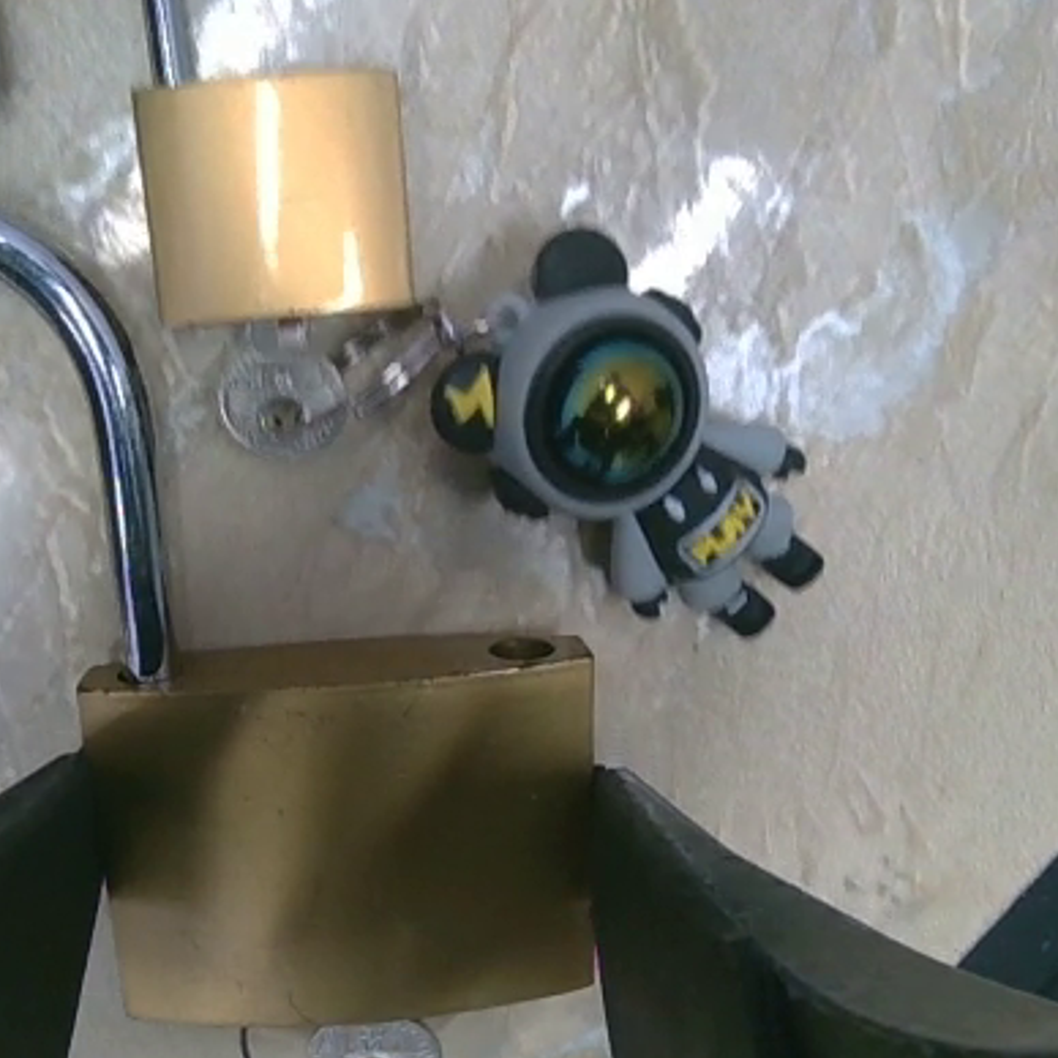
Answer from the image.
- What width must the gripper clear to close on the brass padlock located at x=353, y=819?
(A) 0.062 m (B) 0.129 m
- (A)
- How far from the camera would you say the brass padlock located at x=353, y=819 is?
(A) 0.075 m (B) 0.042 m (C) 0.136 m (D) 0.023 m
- (C)
